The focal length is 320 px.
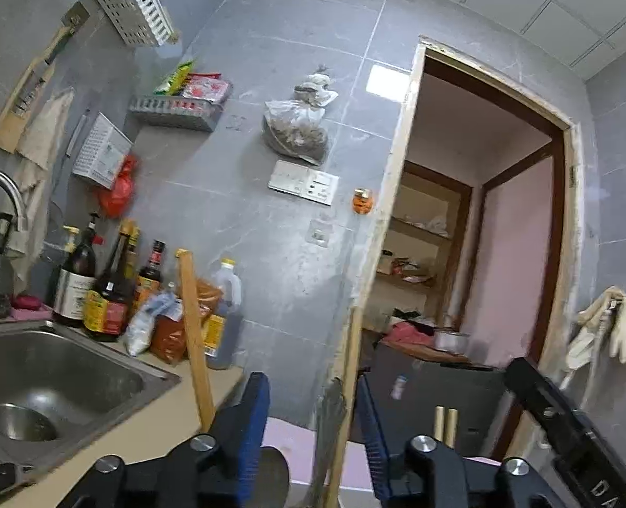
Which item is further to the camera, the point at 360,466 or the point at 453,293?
the point at 453,293

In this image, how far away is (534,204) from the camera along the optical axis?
4.535 feet

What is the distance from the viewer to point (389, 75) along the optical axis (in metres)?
0.910

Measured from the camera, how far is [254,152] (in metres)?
0.846

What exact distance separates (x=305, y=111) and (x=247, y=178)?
0.768ft

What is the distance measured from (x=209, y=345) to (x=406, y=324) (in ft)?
4.842

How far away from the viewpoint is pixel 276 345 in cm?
77.9

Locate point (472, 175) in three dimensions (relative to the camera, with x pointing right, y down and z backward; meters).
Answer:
(1.185, -0.625, -2.173)

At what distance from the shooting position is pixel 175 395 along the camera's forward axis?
456 millimetres

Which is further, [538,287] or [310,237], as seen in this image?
[538,287]

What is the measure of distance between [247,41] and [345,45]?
0.323 meters

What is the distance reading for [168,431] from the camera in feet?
1.099

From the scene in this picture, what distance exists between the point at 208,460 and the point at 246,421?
0.020m

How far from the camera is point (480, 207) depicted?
2.032 meters

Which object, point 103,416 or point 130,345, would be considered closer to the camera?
point 103,416

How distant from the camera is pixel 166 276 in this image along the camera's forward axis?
0.785 meters

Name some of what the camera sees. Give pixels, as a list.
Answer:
- wooden chopsticks (341, 434)

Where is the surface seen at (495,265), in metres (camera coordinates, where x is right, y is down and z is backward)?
(1.056, 0.034, -1.661)
